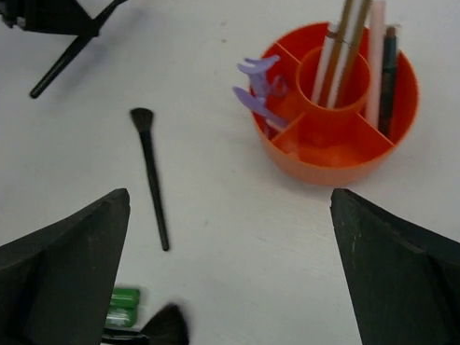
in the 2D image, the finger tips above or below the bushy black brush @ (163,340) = Above.
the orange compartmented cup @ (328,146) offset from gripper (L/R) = Right: 9.9 cm.
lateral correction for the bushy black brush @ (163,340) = Left.
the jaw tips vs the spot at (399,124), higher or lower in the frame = Lower.
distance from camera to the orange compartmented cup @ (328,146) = 36.9 cm.
